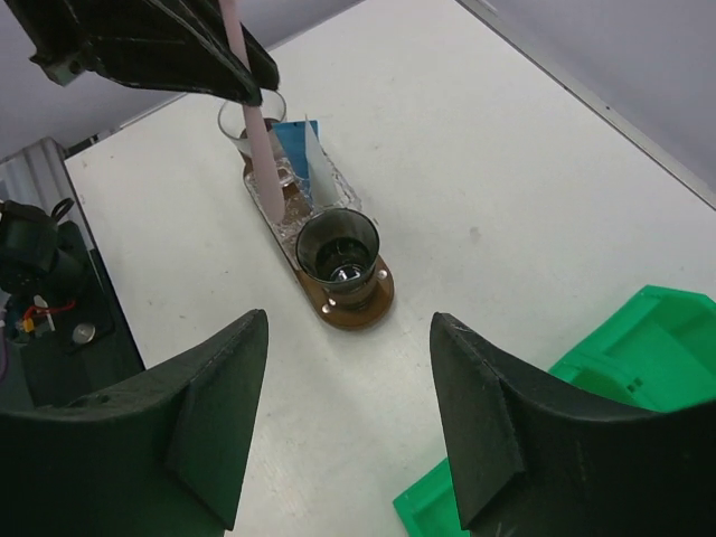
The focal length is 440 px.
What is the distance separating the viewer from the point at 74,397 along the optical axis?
532mm

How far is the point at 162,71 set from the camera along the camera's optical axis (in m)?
0.20

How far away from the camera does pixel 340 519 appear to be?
1.471 ft

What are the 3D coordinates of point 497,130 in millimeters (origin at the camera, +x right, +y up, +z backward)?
(204, 197, -631)

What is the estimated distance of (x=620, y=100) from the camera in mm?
628

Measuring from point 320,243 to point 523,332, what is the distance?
25.5 centimetres

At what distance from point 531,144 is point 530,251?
16.7 cm

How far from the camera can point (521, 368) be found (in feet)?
0.31

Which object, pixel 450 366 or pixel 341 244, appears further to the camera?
pixel 341 244

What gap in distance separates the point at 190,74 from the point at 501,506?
20.7cm

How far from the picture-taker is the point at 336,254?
0.48 meters

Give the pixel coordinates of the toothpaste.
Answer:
(304, 151)

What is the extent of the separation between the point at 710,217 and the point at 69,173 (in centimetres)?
91.0

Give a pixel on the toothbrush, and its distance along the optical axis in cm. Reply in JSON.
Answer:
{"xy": [258, 137], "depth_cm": 21.8}

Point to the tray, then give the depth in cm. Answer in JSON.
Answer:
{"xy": [366, 310], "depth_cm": 51.0}

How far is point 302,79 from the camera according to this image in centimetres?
71.6

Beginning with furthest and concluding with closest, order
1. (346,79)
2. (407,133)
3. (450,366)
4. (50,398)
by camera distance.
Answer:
(346,79)
(407,133)
(50,398)
(450,366)

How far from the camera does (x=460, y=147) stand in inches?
24.64

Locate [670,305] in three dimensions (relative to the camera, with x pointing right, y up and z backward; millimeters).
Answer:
(330, -41, -457)

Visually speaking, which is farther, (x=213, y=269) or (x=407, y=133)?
(x=407, y=133)
